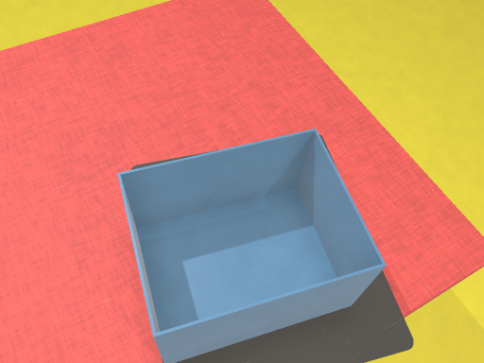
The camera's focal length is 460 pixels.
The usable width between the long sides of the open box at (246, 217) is 19.6 cm.
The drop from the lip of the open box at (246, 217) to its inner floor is 14.7 cm.
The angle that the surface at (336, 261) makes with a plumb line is 0 degrees.
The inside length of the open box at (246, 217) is 25.7 cm.
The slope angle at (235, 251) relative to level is 0 degrees.
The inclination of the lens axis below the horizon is 58 degrees.
